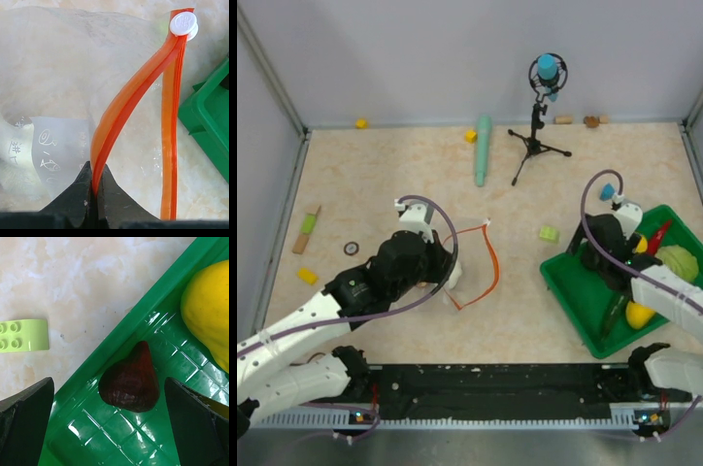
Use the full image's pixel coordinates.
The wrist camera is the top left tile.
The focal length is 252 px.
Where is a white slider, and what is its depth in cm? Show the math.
Position in the image: (184, 24)
Endpoints: (172, 19), (198, 29)
Size in the image = √((198 − 172)² + (29 − 19)²) = 28 px
Real size ≈ 1.6 cm
Distance from the camera = focal length × real size / size in the image = 252 × 1.6 / 28 = 14.4 cm
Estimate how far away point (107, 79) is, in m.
0.34
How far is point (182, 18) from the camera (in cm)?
14.6
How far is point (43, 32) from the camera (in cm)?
31.7
